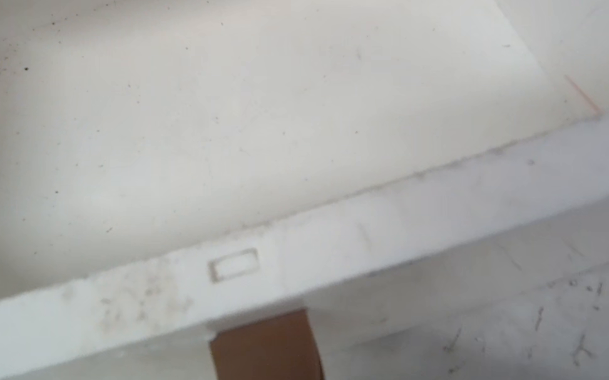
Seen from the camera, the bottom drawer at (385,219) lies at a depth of 8 centimetres.
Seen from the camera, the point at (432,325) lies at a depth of 14 centimetres.
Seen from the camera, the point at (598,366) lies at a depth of 13 centimetres.
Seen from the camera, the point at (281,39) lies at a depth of 18 centimetres.
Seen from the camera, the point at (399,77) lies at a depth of 16 centimetres.
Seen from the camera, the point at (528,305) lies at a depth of 14 centimetres.
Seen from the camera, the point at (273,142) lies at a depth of 16 centimetres.
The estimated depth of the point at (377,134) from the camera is 16 centimetres.
